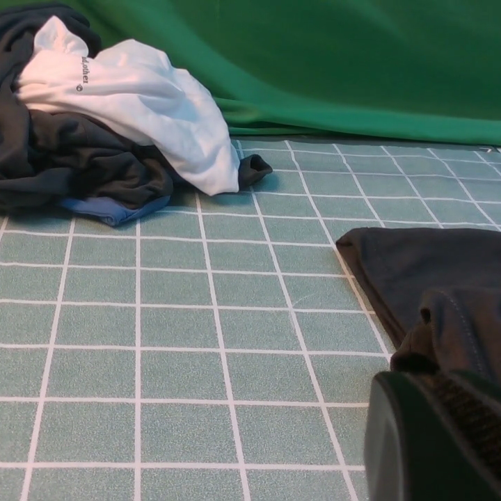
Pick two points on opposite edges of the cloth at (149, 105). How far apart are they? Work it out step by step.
Real size ≈ 17.4 cm
Endpoints: (33, 50), (232, 145)
Size in the image = sqrt((232 - 33)^2 + (145 - 50)^2) = 221 px
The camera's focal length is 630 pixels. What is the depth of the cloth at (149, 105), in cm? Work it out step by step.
Depth = focal length * real size / size in the image = 630 * 17.4 / 221 = 49.6 cm
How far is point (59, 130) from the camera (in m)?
0.45
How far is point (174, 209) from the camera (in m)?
0.49
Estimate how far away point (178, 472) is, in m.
0.28
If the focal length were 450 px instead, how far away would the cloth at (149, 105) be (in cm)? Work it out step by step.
Depth = focal length * real size / size in the image = 450 * 17.4 / 221 = 35.4 cm
